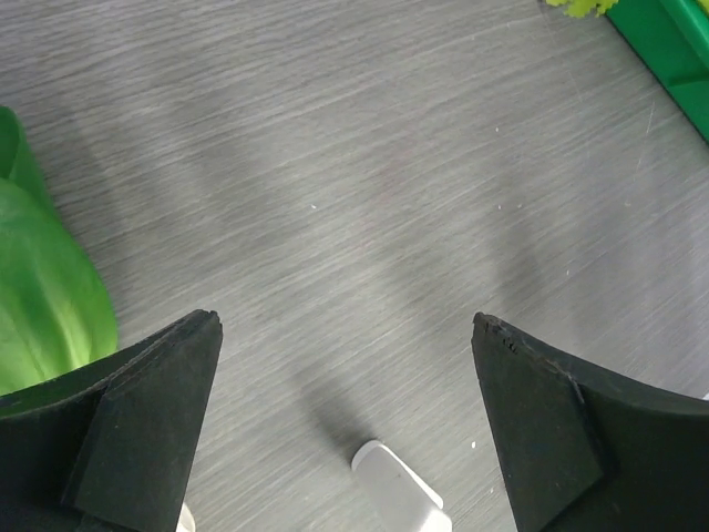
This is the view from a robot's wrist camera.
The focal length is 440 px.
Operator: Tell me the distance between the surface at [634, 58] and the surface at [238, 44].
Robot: 343 mm
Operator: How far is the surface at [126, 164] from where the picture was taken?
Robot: 216 mm
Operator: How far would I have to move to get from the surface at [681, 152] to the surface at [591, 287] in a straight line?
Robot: 175 mm
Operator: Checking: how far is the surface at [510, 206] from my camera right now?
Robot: 340 mm
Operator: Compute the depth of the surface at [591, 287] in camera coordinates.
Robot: 409 mm
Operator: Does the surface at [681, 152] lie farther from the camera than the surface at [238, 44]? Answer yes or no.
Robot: yes
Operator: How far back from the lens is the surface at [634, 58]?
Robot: 374 mm
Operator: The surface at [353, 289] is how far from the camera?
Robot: 291 mm
